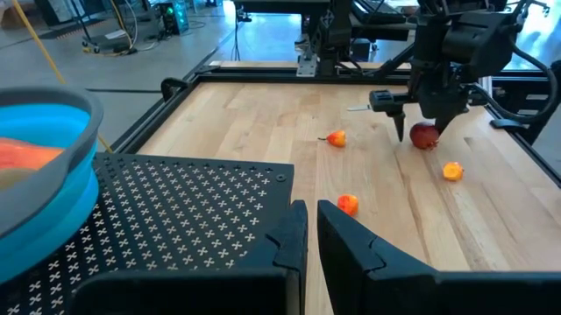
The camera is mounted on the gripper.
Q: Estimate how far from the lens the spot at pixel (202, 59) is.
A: ~145.2 in.
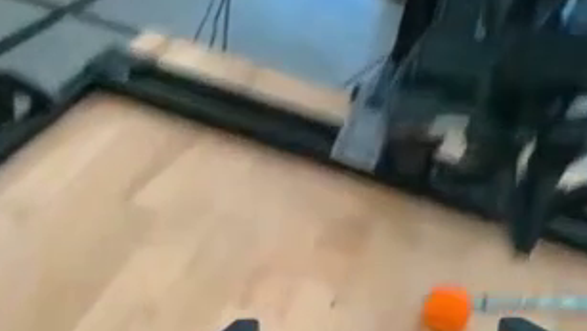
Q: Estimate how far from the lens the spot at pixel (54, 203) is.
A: ~22.0 in.
